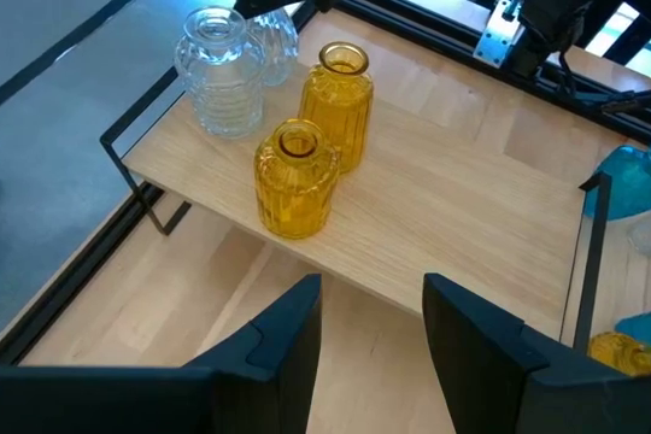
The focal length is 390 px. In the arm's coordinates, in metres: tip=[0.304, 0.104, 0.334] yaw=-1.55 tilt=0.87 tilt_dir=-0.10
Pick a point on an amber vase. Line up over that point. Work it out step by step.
Amber vase: at (338, 92)
Where the gripper would land: (302, 400)
Gap right in the picture ~ 0.006 m
Gap up in the picture ~ 0.188 m
Picture right, in the arm's axes = (cos(yaw), sin(yaw)) = (cos(-1.55), sin(-1.55)) = (0.021, -1.000)
Picture up, in the arm's axes = (-sin(yaw), cos(yaw)) = (1.000, 0.021)
Move = gap right * picture right + gap up * picture up = 0.006 * (0.021, -1.000) + 0.188 * (1.000, 0.021) = (0.188, -0.002) m
Target = tip + move = (0.304, 0.104) + (0.188, -0.002) = (0.492, 0.102) m
Length of the move = sqrt(0.188**2 + (-0.002)**2) = 0.188 m
Lined up before moving (within 0.02 m)? 0.188 >= 0.02, so no
